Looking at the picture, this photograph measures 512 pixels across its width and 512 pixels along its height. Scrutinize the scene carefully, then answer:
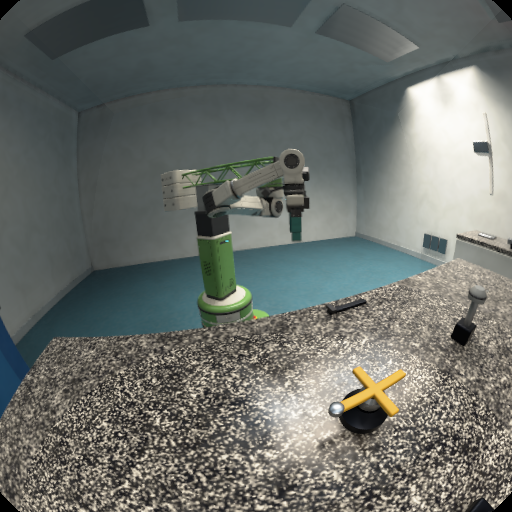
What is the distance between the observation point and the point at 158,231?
3.858 m

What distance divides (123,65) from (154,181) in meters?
2.324

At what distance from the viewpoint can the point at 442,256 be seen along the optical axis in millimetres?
2604

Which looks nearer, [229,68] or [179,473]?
[179,473]

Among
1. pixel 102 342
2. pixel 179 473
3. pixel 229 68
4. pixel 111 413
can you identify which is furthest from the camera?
pixel 229 68

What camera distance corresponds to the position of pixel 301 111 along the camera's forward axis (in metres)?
3.811

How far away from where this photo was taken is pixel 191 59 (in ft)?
7.259

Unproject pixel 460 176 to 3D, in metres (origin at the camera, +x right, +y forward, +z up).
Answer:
(3.171, 1.974, 1.233)

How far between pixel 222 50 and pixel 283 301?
3768 mm

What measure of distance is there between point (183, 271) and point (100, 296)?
1455mm

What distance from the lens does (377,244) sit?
13.673 ft

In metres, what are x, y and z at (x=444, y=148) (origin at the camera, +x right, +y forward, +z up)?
(3.071, 2.106, 1.751)

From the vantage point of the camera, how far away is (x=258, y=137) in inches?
149.61

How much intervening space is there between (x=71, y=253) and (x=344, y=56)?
19.590ft

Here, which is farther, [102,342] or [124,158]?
[124,158]

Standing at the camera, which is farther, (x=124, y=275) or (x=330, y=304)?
(x=124, y=275)

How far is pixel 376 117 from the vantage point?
10.976 feet

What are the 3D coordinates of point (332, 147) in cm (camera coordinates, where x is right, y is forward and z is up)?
(177.9, 421.5, 252.4)

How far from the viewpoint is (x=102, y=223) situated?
3.487m

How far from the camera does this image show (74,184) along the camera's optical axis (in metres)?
2.959

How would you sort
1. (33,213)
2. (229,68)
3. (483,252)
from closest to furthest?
1. (483,252)
2. (33,213)
3. (229,68)

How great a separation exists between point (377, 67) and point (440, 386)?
14.819ft

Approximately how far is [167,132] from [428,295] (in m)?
4.443
